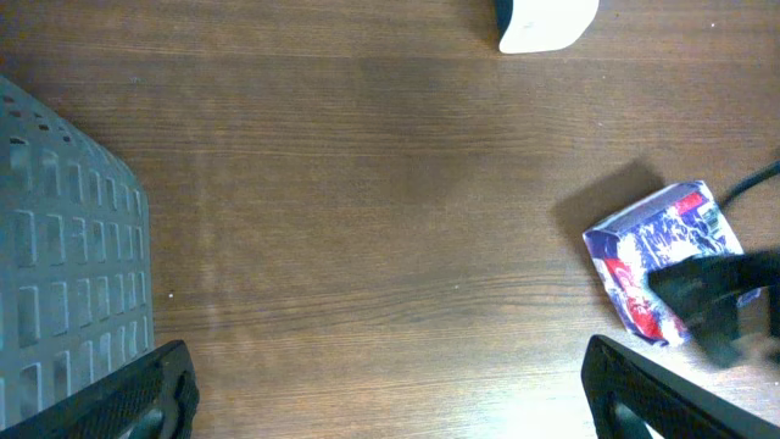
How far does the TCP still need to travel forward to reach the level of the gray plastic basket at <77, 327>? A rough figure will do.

Approximately 11 cm.

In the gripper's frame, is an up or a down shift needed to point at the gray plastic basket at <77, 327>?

Down.

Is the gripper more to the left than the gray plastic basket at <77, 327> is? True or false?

False.

